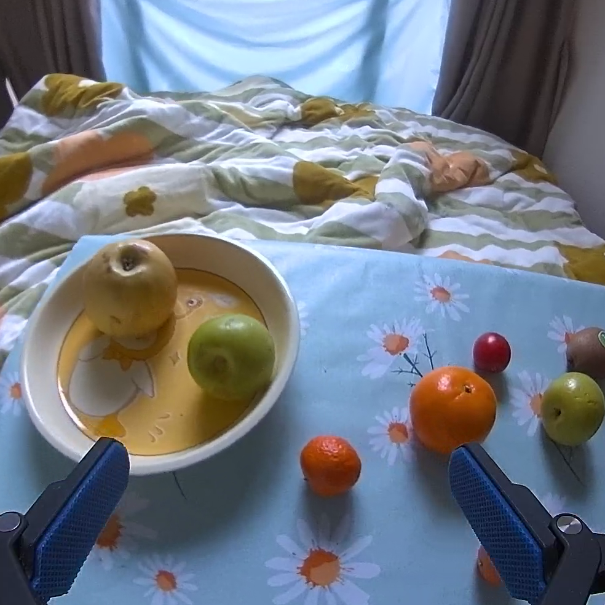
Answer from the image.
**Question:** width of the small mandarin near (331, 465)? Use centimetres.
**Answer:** Best guess: 3.2 cm.

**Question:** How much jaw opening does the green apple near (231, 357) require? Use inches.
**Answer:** I'd estimate 2.0 in.

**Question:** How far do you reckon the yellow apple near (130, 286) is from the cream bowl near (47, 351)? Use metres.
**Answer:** Somewhere around 0.090 m.

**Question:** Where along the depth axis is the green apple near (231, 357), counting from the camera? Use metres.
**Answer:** Its depth is about 0.208 m.

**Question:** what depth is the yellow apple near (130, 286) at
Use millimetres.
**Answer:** About 230 mm.

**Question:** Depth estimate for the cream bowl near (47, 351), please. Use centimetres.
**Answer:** That's 24.2 cm.

